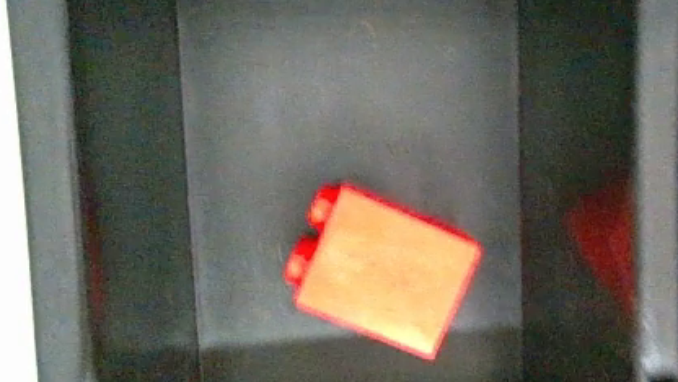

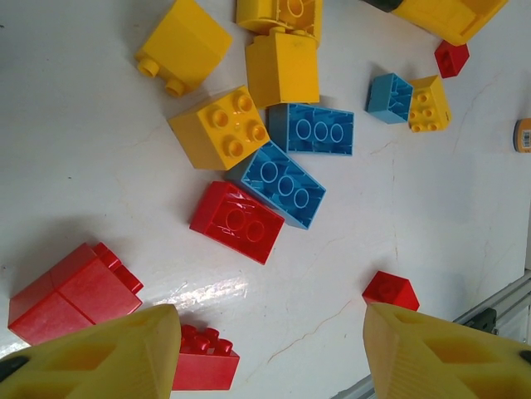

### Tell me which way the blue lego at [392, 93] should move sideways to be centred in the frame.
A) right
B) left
B

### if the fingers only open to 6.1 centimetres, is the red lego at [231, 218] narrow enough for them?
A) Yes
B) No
A

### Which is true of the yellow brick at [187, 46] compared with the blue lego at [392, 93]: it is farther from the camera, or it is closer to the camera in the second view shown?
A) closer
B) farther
A

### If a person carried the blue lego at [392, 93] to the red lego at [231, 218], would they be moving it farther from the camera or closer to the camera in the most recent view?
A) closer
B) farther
A

